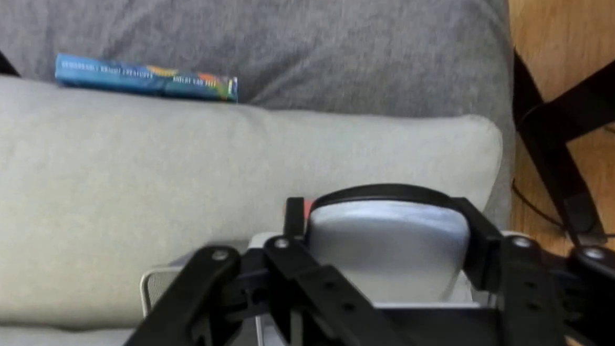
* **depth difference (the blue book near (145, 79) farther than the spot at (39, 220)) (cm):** 12.4
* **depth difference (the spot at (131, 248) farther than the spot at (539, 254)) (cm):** 31.2
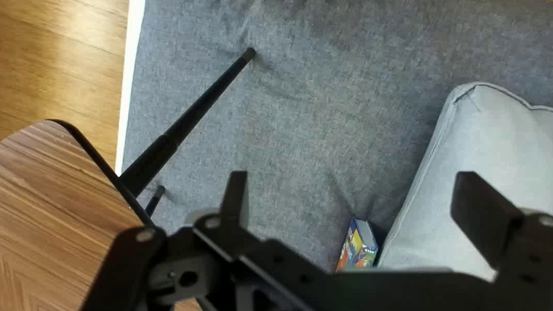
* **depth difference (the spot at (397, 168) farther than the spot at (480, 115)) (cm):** 21.1
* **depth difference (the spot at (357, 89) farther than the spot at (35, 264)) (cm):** 33.0
